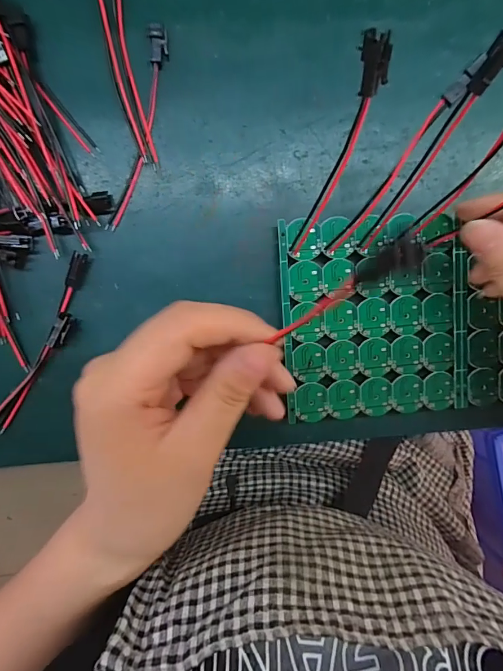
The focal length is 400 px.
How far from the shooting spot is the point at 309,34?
0.680 feet

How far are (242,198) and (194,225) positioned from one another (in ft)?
0.10

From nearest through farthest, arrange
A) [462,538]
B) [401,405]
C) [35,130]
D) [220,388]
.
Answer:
1. [220,388]
2. [35,130]
3. [401,405]
4. [462,538]

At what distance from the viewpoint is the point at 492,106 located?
0.736ft

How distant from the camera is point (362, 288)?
218 mm

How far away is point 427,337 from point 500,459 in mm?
724

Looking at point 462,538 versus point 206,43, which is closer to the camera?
point 206,43

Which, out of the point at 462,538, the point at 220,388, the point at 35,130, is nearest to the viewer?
the point at 220,388

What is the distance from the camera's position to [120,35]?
0.656 ft

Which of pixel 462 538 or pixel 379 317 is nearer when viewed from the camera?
pixel 379 317

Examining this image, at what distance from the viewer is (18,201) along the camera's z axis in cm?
19.5

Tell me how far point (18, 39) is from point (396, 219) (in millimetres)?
207

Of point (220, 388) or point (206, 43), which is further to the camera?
point (206, 43)

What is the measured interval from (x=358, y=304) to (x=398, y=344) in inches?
1.27

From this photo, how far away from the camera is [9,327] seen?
0.681 ft

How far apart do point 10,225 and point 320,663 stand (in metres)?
0.24

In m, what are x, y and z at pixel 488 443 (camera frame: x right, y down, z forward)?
(0.474, 0.216, 0.800)

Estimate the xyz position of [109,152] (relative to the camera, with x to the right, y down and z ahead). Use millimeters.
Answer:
(-73, -95, 207)

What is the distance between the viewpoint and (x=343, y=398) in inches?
8.78

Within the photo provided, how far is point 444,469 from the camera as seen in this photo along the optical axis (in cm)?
37.5

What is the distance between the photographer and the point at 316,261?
0.704 ft

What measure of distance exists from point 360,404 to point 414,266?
8.1 cm

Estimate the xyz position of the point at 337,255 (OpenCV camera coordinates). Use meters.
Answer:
(0.046, -0.043, 0.215)
